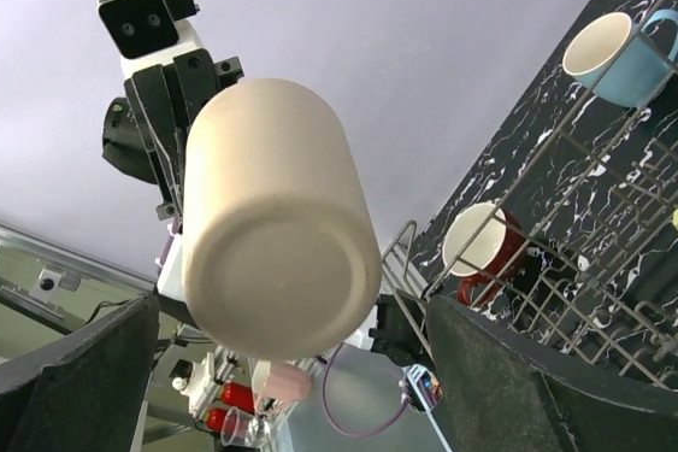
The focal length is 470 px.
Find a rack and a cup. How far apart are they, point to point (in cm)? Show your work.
Rack: at (577, 304), depth ~ 56.7 cm
Cup: at (281, 382), depth ~ 100.2 cm
Offset in the image plane ~ 43.7 cm
Depth offset = 100.2 - 56.7 = 43.5 cm
Straight-line distance = sqrt(offset in the image plane**2 + depth offset**2) = sqrt(43.7**2 + 43.5**2) = 61.7 cm
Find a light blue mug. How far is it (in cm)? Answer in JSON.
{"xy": [631, 81], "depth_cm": 56.1}
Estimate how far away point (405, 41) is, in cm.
80.9
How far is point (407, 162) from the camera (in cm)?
90.9
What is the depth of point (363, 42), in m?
0.799
